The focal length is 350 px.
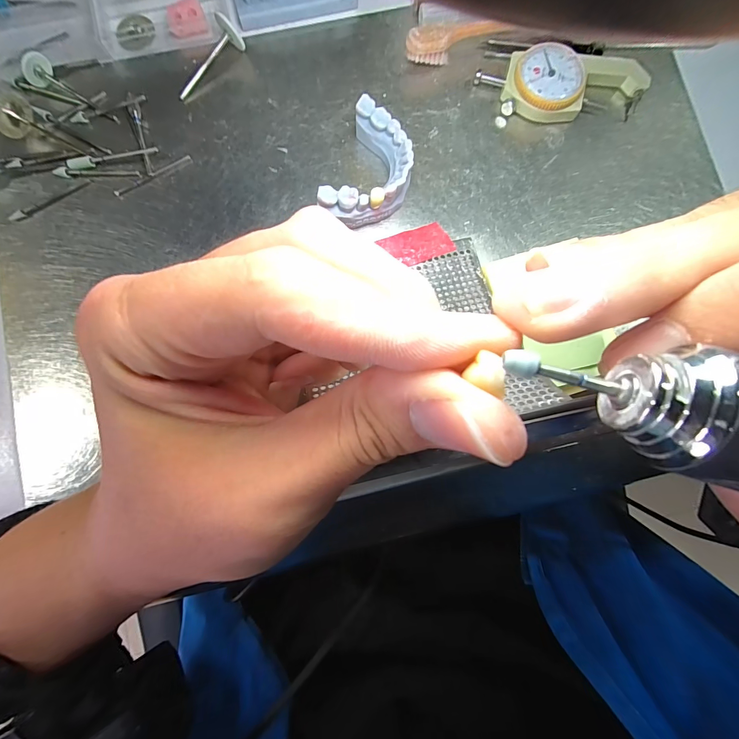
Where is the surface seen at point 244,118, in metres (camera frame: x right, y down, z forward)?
(-0.071, -0.142, 0.196)

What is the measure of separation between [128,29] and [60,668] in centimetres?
31.1

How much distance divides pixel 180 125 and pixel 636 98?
0.261m

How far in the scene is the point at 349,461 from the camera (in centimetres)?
7.5

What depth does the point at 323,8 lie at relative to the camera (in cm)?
20.4

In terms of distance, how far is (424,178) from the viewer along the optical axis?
0.632ft

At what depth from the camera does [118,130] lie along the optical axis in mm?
193

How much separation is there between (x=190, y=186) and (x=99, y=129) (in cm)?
6.3

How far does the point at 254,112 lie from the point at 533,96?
15.5 cm

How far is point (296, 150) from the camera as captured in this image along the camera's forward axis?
19.3 cm

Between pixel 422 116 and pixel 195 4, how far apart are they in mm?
141

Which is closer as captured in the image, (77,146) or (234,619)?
(77,146)

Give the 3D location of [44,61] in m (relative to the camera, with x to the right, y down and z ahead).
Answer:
(-0.177, -0.168, 0.189)

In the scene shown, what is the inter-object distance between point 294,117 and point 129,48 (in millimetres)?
105

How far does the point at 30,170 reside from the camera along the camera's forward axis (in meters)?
0.189

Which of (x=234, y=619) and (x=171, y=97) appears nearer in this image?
(x=171, y=97)

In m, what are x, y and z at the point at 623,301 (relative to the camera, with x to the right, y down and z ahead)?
(0.045, -0.012, 0.061)

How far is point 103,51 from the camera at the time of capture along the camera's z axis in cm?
19.6

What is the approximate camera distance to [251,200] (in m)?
0.189

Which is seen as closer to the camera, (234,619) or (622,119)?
(622,119)

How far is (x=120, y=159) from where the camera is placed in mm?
190
